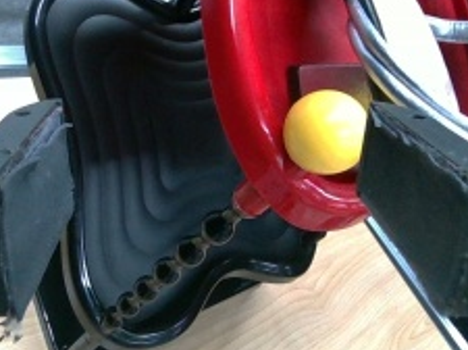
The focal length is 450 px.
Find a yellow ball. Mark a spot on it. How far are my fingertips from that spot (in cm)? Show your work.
Where the fingertips would meet: at (227, 145), depth ≈ 11.2 cm
Yellow ball: at (323, 132), depth ≈ 16.3 cm
Ahead = object depth − fingertip depth = 16.3 − 11.2 = 5.1 cm
Right of the fingertips ≈ 3.9 cm
Down from the fingertips ≈ -0.4 cm
Distance = √(ahead² + right² + down²) = √(5.1² + 3.9² + (-0.4)²) = 6.4 cm
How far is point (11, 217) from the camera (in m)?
0.077
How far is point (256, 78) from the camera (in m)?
0.182
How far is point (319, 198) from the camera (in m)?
0.188
